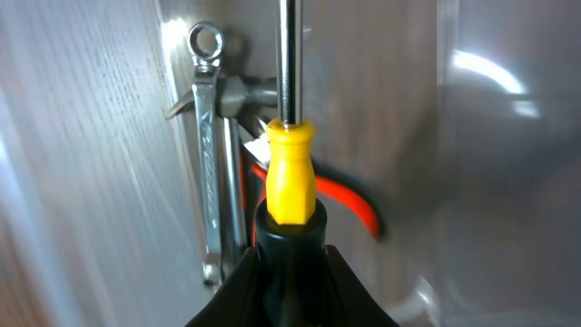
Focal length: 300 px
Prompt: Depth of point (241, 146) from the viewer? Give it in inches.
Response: 7.2

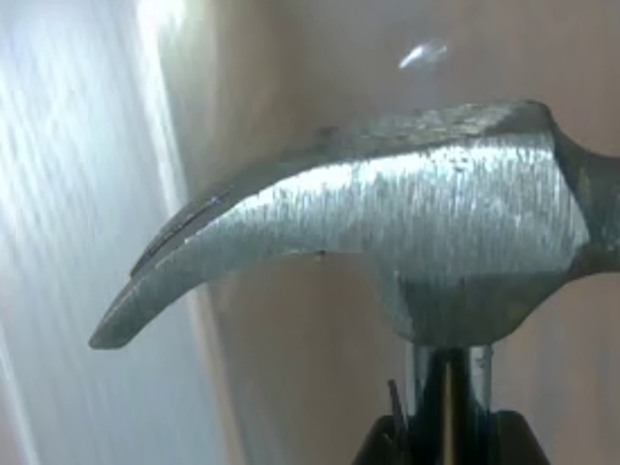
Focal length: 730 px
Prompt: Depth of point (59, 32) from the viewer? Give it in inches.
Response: 8.9

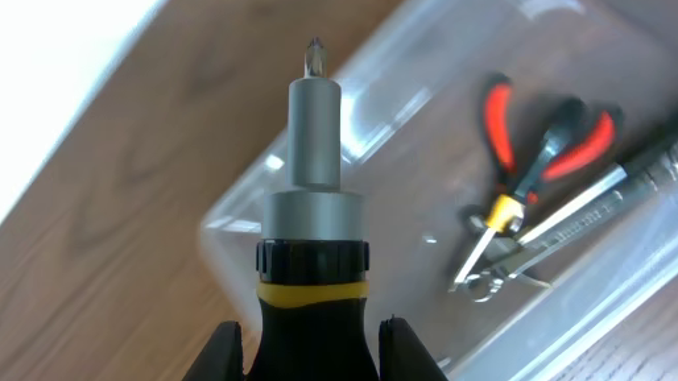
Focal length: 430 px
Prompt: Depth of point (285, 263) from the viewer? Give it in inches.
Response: 3.2

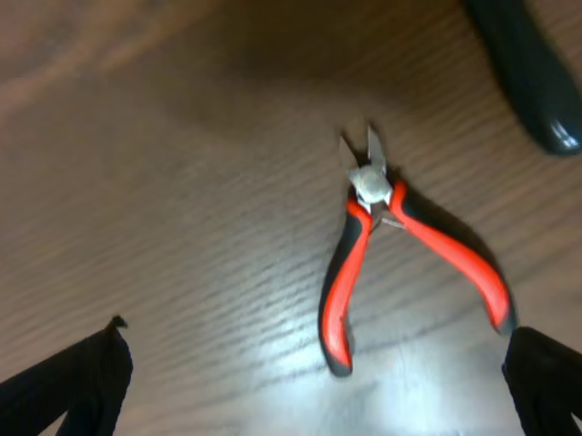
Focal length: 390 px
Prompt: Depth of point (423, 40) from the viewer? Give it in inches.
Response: 5.8

